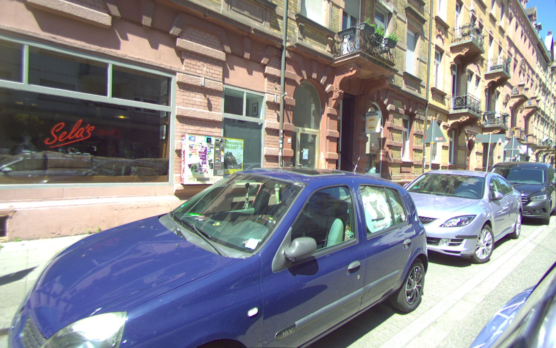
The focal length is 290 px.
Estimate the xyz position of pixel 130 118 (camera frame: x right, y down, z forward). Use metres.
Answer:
(-5.24, -1.81, 10.45)

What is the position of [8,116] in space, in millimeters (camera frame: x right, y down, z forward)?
(-6460, -1257, 6987)

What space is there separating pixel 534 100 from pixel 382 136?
27449mm

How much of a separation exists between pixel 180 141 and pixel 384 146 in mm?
8482

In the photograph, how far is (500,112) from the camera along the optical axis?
22482mm

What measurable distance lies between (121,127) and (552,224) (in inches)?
544

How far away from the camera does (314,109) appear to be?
9.52 metres

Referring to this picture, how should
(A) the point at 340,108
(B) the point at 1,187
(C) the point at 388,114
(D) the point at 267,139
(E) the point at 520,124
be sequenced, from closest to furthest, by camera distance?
(B) the point at 1,187 < (D) the point at 267,139 < (A) the point at 340,108 < (C) the point at 388,114 < (E) the point at 520,124

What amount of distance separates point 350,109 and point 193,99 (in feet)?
19.8

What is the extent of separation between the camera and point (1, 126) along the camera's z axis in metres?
6.90

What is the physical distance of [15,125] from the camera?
7.01m

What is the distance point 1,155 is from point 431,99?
1583 cm

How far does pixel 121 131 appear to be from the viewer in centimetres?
1036

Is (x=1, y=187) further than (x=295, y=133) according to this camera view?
No

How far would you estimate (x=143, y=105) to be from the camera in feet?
18.6

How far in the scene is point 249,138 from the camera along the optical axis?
7311 mm

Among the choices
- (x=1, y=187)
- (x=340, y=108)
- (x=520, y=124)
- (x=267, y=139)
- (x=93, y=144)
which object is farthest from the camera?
(x=520, y=124)

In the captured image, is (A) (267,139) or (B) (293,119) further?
(B) (293,119)

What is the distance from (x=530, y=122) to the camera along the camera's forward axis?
30063 mm

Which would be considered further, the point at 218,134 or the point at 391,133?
the point at 391,133

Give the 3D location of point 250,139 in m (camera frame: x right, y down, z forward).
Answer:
(-0.61, -0.78, 7.40)

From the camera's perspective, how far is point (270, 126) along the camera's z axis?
7662 mm

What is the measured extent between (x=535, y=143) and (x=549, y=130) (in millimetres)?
14726
